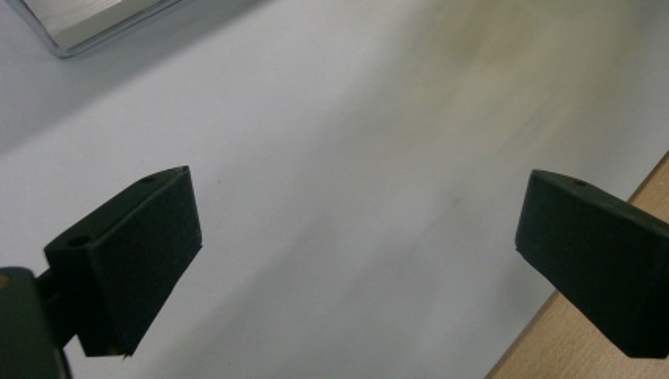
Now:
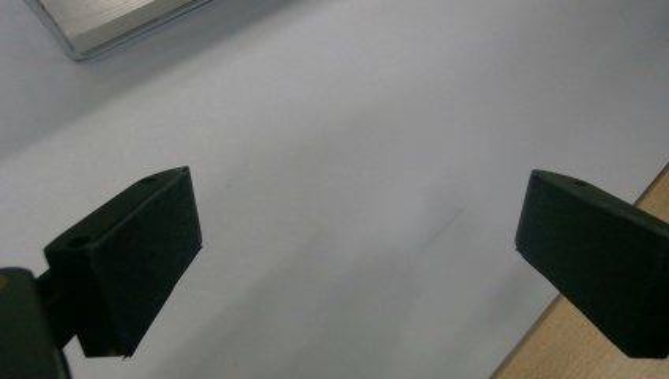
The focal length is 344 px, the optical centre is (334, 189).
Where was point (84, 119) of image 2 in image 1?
[71, 118]
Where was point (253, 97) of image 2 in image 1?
[243, 89]
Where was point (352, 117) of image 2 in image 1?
[346, 107]
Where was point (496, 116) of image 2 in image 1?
[494, 100]
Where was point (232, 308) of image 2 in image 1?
[228, 307]
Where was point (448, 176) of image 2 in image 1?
[446, 164]
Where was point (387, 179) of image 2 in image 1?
[383, 169]
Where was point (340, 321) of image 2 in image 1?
[338, 317]
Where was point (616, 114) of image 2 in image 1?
[618, 95]
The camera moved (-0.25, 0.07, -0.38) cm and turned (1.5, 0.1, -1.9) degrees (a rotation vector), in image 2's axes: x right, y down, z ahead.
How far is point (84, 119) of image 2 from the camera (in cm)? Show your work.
In image 1: (71, 118)
Lens distortion: small
With the camera's turn undone = (71, 118) rotated by (-1.5, -0.1, 1.9) degrees = (74, 119)
Shift in x = 74 - 84 = -10 px
Pixels from centre = 74 - 334 = -260 px
Depth = (focal length * move right - pixels from centre * move ahead) / shift = (344 * (-0.25) - (-260) * (-0.38)) / (-10) = (-86 - 98.8) / (-10) = -184.8 / (-10) = 18.5 cm
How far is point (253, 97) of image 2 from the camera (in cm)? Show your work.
In image 1: (243, 89)
Lens distortion: small
With the camera's turn undone = (243, 89) rotated by (-1.5, -0.1, 1.9) degrees = (246, 96)
Shift in x = 246 - 253 = -7 px, too small to triangulate
Depth by eye ~ 18.0 cm
